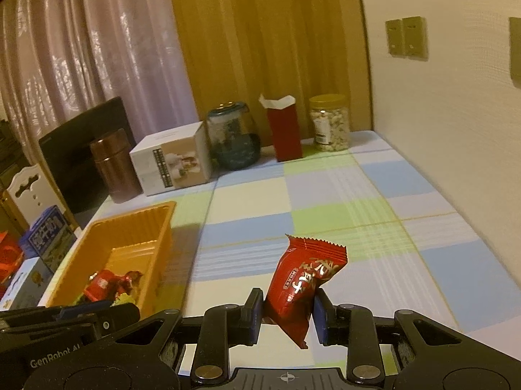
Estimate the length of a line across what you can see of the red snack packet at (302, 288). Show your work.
Real size ~ 5.1 cm
Endpoints: (286, 333), (320, 240)
Apparent size = sqrt((320 - 286)**2 + (333 - 240)**2) = 99 px
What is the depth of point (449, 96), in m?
0.353
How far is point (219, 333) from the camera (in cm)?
7.7
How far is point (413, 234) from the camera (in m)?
0.386
